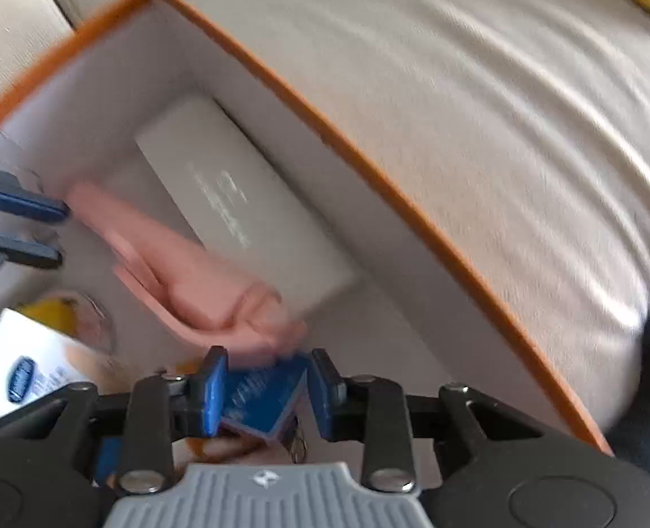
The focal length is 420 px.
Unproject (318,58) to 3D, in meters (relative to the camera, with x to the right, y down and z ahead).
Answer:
(-0.001, -0.168, 0.316)

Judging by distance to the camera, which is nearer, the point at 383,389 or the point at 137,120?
the point at 383,389

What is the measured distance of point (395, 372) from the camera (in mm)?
231

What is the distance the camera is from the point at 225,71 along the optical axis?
201mm

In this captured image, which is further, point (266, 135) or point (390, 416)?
point (266, 135)

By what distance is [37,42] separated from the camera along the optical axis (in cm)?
34.5

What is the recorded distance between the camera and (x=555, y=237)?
25.7 centimetres

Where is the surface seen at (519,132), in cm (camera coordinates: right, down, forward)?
(14.8, -9.6, 28.1)

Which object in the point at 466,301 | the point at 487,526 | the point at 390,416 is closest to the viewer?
the point at 487,526

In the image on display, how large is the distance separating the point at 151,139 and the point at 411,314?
0.197m

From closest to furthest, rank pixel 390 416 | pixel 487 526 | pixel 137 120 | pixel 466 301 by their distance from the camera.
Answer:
pixel 487 526 → pixel 390 416 → pixel 466 301 → pixel 137 120

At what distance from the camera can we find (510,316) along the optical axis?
11.7 cm

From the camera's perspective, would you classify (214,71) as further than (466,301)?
Yes

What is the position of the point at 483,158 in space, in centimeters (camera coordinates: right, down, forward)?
(11.3, -7.3, 27.6)

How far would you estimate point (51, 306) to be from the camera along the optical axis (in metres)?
0.218

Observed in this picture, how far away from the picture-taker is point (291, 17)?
0.337 metres

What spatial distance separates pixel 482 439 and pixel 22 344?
172 millimetres

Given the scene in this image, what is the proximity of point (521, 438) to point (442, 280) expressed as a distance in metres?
0.079

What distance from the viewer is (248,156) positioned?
24.9 cm

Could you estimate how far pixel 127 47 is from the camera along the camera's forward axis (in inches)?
8.05

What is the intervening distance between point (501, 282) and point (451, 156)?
0.307 ft

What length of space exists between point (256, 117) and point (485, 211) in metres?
0.158

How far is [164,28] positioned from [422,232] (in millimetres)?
198
